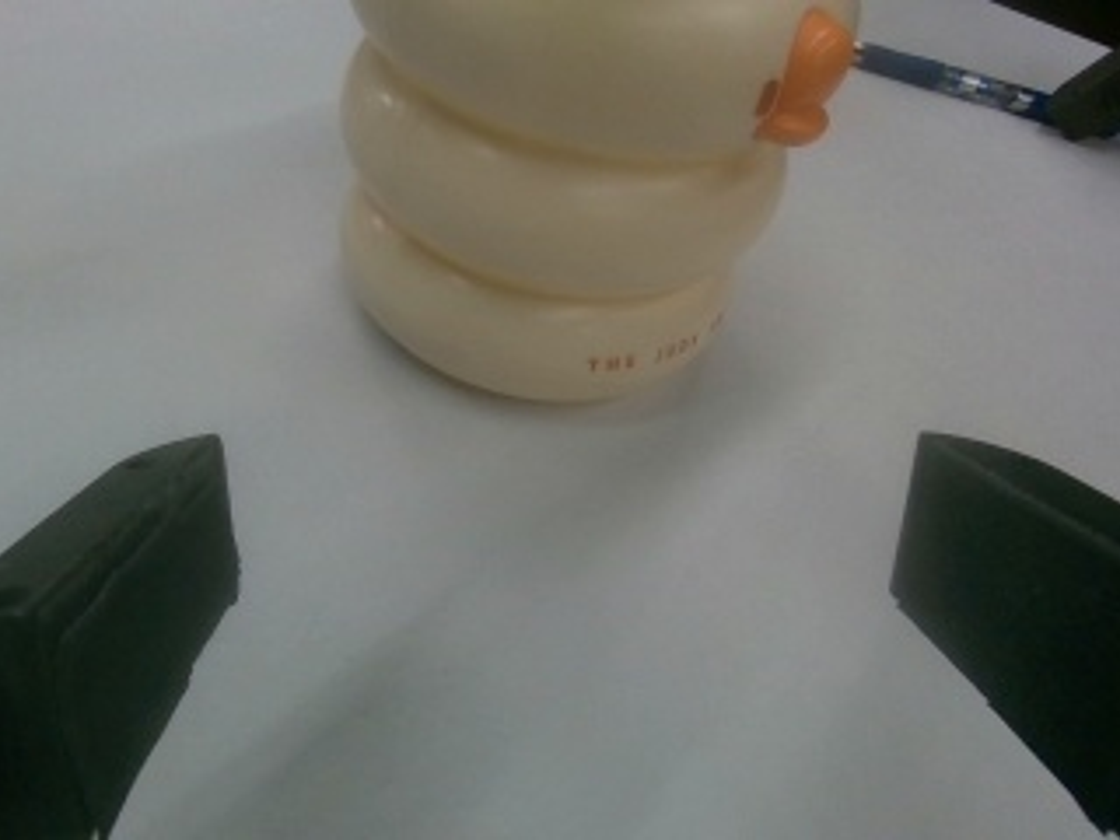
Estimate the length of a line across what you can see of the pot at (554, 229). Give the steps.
Physical span ≈ 9.6 cm
Opposite edges: (348, 201), (775, 201)
Span in pixels = 775 − 348 = 427 px
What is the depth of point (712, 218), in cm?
15.2
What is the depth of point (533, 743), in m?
0.137
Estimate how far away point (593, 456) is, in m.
0.183
